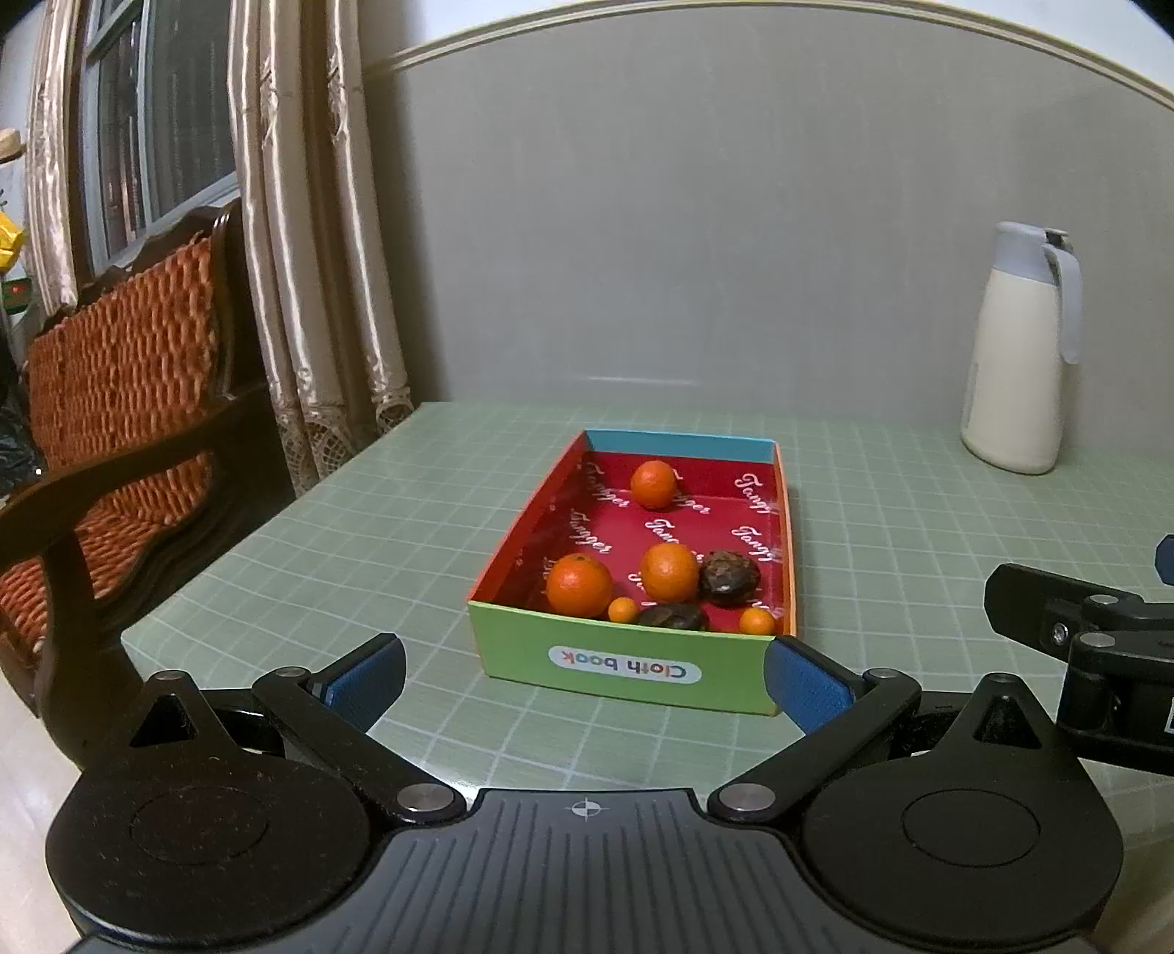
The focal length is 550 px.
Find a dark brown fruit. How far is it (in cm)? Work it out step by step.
Pixel: (731, 577)
Opposite edges: (700, 578), (761, 578)
Size in pixels = 761 - 700 = 61 px
Real size ~ 4.0 cm
Distance from the camera = focal length * real size / size in pixels = 550 * 4.0 / 61 = 36.1 cm
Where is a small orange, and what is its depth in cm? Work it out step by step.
Pixel: (670, 571)
Opposite edges: (639, 572), (698, 572)
Size in pixels = 698 - 639 = 59 px
Real size ~ 3.7 cm
Distance from the camera = focal length * real size / size in pixels = 550 * 3.7 / 59 = 34.5 cm
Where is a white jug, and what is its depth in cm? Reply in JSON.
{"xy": [1029, 316], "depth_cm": 39.2}
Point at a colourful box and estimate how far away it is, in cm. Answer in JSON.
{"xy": [731, 505], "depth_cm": 45.7}
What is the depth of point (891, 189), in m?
0.489
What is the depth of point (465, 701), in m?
0.291
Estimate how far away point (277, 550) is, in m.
0.442
